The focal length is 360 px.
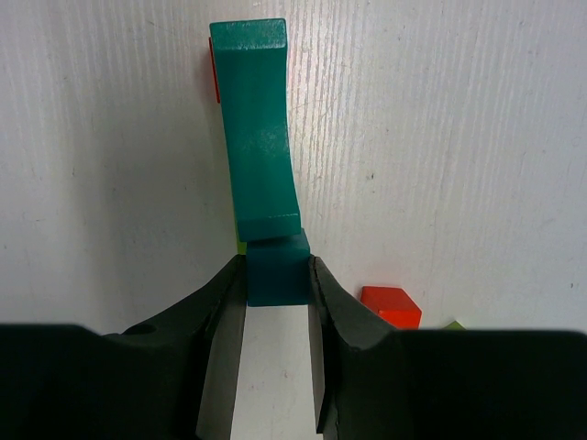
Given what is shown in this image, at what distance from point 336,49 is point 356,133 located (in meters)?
0.040

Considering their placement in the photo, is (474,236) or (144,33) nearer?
(144,33)

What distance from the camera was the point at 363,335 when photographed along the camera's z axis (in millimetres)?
72

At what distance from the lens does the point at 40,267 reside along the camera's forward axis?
0.579 feet

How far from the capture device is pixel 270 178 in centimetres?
13.8

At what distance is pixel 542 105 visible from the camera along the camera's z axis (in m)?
0.189

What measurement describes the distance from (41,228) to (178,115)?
86mm

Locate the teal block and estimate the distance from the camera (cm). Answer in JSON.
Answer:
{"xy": [257, 137], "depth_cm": 13.4}

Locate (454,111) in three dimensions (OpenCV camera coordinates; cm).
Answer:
(8.2, -5.9, 18.3)

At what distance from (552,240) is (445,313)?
7.8 cm

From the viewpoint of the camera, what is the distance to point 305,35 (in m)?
0.162

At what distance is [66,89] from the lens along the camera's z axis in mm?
154

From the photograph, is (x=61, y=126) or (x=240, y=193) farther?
(x=61, y=126)

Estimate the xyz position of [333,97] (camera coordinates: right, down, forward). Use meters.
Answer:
(0.019, -0.062, 0.172)

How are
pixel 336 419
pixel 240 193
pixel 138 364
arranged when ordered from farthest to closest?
pixel 240 193, pixel 336 419, pixel 138 364

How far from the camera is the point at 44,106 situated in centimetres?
15.5

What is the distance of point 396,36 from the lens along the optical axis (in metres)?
0.168

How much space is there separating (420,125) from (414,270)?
3.23 inches
